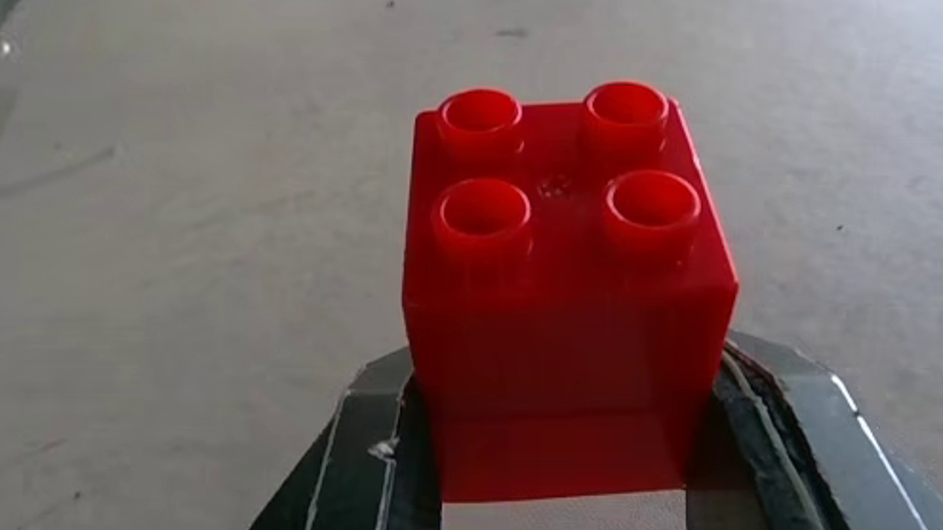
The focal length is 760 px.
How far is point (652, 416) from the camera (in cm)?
8.1
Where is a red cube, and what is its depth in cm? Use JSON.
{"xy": [572, 285], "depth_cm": 7.3}
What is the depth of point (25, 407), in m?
0.15
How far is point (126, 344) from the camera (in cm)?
16.1
